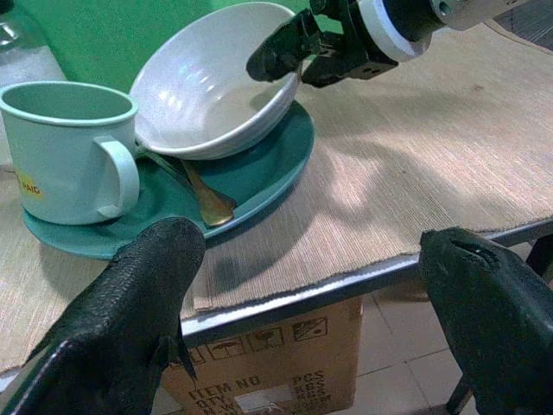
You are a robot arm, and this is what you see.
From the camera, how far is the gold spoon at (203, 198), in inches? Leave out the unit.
9.5

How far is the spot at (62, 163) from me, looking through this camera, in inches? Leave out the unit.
8.3

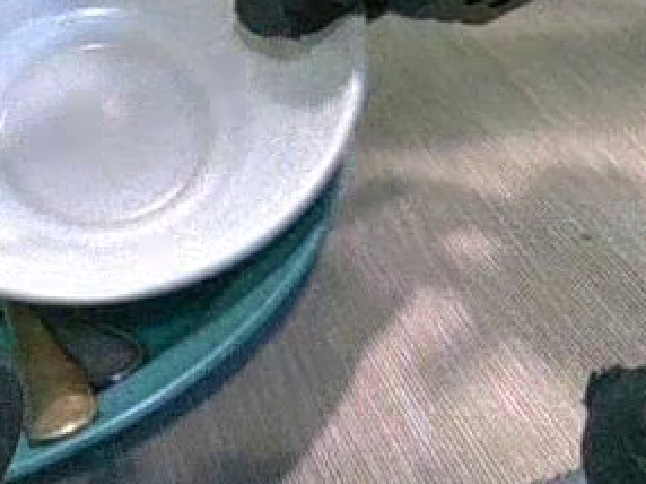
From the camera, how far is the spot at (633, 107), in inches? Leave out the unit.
13.7

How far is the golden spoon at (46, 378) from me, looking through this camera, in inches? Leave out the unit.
9.2

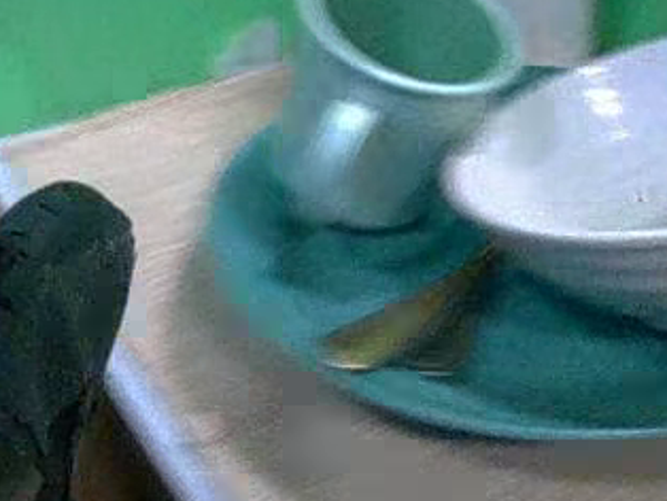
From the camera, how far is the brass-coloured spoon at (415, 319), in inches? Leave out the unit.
10.9

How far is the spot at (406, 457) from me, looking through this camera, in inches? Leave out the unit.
9.6

